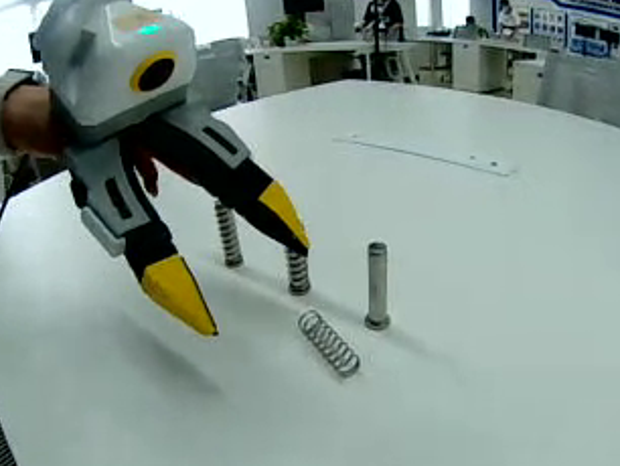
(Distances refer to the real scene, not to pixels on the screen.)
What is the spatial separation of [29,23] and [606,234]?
497.5cm

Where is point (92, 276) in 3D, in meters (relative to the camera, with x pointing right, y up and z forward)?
(-0.215, -0.035, 0.381)

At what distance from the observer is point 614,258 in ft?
1.087

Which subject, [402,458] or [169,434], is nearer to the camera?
[402,458]

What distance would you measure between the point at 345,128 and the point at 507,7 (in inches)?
294.76

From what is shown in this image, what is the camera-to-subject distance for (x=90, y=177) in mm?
209

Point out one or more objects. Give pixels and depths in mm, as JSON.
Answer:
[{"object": "end pin", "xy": [229, 236], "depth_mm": 354}]

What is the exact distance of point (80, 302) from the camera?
1.123 ft

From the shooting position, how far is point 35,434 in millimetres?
212

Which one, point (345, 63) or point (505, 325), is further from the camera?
point (345, 63)

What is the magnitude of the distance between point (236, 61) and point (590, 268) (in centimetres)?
268.2

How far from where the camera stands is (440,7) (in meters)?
6.286

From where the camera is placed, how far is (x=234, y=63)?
2618 millimetres

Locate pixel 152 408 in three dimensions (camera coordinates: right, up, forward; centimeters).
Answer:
(-9.6, -10.2, 22.9)

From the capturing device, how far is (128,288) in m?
0.353

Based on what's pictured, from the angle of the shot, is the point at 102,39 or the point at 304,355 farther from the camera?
the point at 304,355

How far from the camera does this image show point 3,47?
3.247 metres

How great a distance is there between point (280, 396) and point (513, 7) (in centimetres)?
800.6
